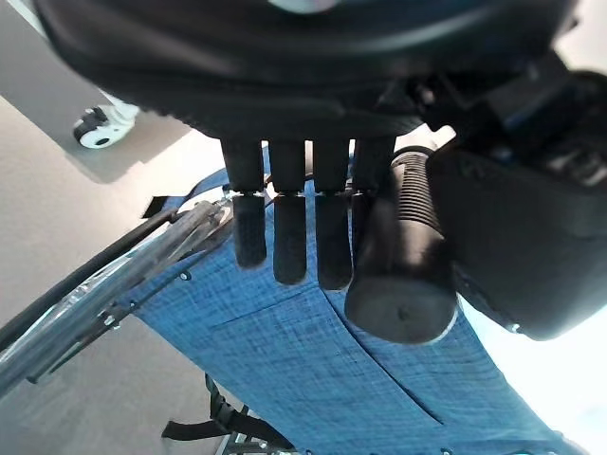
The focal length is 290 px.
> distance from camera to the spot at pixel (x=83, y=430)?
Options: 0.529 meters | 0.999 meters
0.529 meters
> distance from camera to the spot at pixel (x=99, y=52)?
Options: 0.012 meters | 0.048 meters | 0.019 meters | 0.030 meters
0.048 meters
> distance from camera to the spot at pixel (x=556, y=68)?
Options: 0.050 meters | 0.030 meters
0.050 meters
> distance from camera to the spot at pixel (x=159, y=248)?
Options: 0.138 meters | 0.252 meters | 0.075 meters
0.252 meters
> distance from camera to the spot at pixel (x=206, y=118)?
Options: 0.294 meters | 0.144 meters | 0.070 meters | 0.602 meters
0.070 meters
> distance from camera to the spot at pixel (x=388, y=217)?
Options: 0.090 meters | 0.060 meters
0.090 meters
